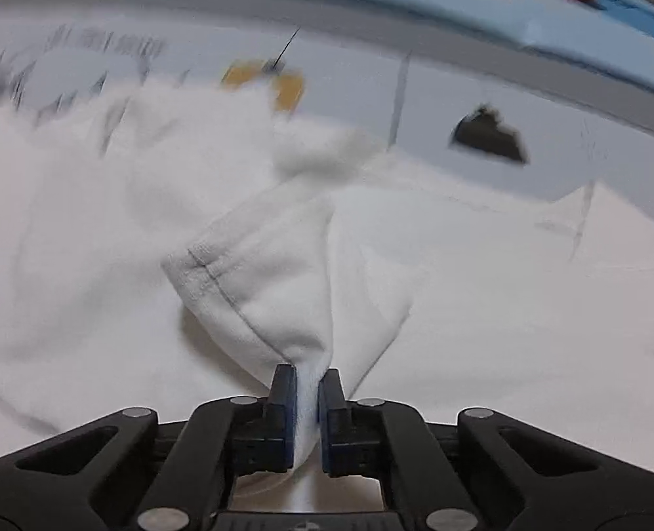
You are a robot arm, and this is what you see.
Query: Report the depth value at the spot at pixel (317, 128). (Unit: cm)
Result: 29 cm or so.
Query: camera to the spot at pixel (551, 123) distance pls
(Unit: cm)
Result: Roughly 36 cm.
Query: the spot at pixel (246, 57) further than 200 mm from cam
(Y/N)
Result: Y.
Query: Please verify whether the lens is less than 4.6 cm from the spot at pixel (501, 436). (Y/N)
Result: N.
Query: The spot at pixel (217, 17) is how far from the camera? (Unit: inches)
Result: The depth is 16 in.
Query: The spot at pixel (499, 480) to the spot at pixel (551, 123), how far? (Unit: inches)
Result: Around 14 in.
